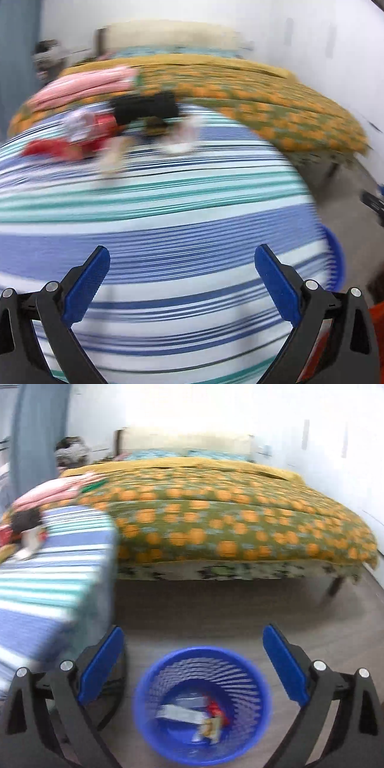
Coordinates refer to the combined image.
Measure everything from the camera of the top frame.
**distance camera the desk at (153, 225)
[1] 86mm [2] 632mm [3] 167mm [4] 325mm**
[3] 167mm

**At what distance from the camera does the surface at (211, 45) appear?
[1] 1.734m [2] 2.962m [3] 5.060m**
[1] 1.734m

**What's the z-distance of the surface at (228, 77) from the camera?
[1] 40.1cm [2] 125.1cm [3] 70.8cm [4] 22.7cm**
[3] 70.8cm

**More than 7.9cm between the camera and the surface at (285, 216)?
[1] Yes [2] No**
[1] Yes

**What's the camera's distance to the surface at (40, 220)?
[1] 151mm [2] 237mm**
[1] 151mm

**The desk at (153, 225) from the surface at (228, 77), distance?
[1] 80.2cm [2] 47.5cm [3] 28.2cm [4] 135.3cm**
[1] 80.2cm

